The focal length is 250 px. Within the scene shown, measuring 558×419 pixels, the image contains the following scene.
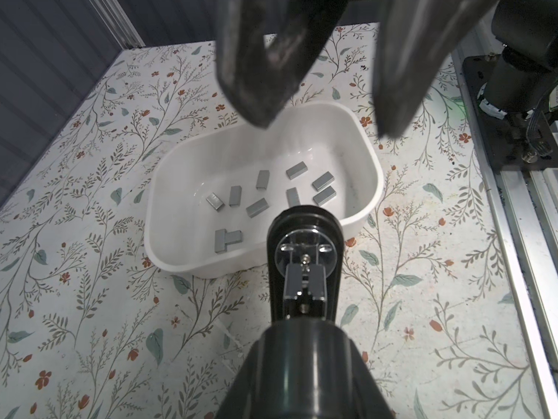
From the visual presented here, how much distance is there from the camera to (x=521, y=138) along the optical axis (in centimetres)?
27.0

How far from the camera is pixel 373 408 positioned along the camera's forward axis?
5.8 cm

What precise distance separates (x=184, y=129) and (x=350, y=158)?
0.29m

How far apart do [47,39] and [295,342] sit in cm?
74.2

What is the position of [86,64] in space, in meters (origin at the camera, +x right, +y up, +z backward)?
(-0.431, 0.305, -0.607)

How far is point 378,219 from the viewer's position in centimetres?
28.0

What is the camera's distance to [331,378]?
6.1 centimetres

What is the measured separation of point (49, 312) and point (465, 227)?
1.620 feet

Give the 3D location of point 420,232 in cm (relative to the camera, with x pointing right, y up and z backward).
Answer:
(15.7, -2.3, -26.1)

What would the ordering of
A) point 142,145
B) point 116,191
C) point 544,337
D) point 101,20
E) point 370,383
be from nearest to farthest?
point 370,383, point 544,337, point 116,191, point 142,145, point 101,20

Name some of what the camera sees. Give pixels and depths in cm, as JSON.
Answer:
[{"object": "white tray", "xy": [162, 235], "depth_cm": 27.9}, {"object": "staples", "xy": [256, 207], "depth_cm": 32.0}]

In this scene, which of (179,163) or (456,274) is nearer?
(456,274)

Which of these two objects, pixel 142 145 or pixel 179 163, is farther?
pixel 142 145

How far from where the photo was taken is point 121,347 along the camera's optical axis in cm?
28.2

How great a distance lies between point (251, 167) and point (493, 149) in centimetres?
30.6

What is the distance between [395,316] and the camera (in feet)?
0.75

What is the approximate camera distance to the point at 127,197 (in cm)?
39.2

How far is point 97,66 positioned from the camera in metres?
0.63
